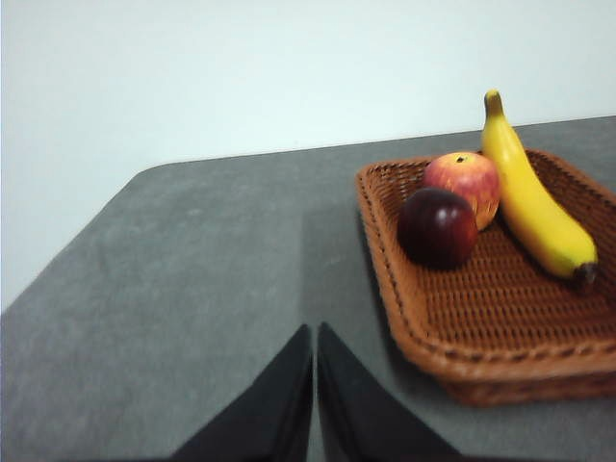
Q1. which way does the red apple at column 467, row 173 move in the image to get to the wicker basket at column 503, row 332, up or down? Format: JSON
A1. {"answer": "down"}

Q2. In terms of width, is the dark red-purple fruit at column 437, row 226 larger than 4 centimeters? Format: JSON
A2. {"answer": true}

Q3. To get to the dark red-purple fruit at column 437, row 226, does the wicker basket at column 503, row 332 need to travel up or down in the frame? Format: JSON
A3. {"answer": "up"}

